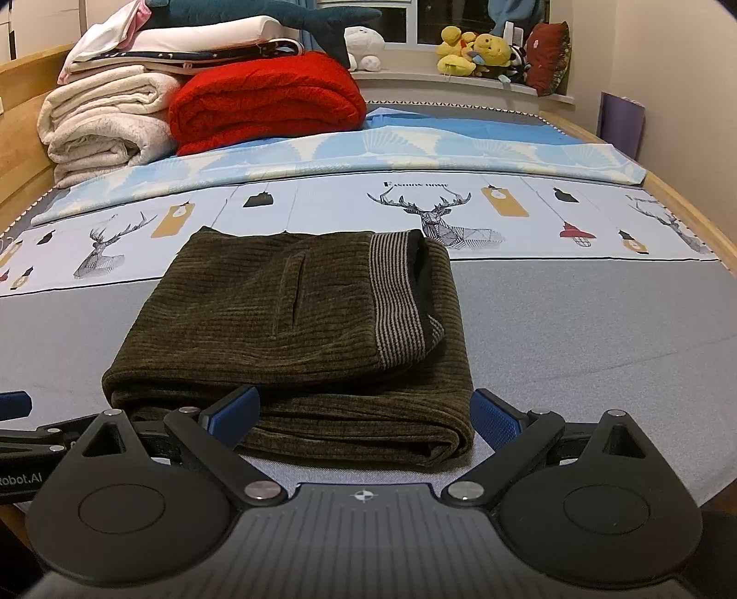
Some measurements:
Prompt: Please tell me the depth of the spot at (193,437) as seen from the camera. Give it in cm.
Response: It's about 7 centimeters away.

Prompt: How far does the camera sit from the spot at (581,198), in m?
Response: 0.61 meters, roughly.

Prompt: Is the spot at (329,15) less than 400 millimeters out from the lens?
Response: No

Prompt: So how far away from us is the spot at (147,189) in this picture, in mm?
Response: That's 671 millimeters.

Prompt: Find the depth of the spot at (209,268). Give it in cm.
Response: Depth: 34 centimeters.

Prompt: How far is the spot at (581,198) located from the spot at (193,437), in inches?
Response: Around 31 inches.

